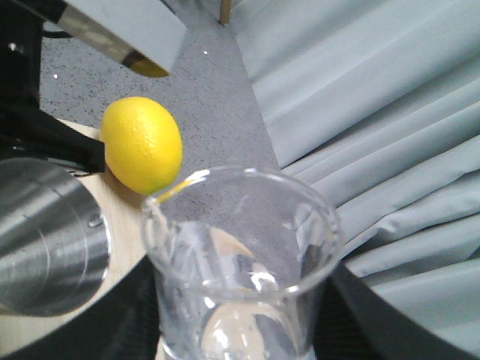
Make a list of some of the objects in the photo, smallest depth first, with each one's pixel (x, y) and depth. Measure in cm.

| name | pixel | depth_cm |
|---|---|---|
| metal cup | [55, 238] | 12.2 |
| yellow lemon | [142, 139] | 28.6 |
| light blue curtain | [373, 105] | 59.5 |

